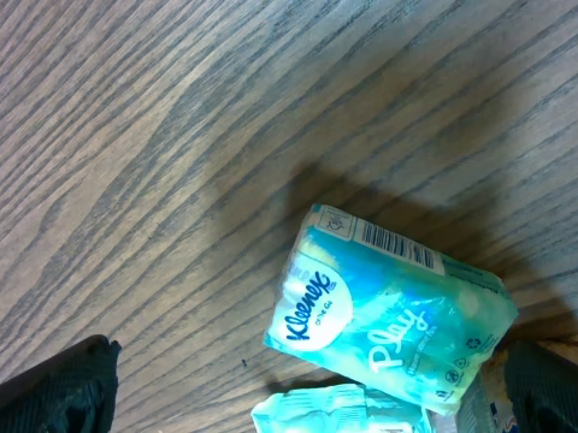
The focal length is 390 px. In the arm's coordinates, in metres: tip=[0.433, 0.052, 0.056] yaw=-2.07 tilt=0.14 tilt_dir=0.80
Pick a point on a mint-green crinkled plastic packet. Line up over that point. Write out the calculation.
Mint-green crinkled plastic packet: pixel (391, 314)
Spot straight below the gripper: (334, 282)
Error right in the picture ≈ 0.019 m
Error up in the picture ≈ -0.010 m
Picture right, in the arm's axes = (cos(yaw), sin(yaw)) = (cos(-2.07), sin(-2.07)) = (-0.479, -0.878)
Picture up, in the arm's axes = (-sin(yaw), cos(yaw)) = (0.878, -0.479)
Move = error right × picture right + error up × picture up = 0.019 × (-0.479, -0.878) + (-0.010) × (0.878, -0.479) = (-0.018, -0.012) m
Target = tip + move = (0.433, 0.052) + (-0.018, -0.012) = (0.415, 0.040) m
Distance to move = √((-0.018)² + (-0.012)²) = 0.022 m
Lined up before the move (within 0.02 m)? 0.022 ≥ 0.02, so no
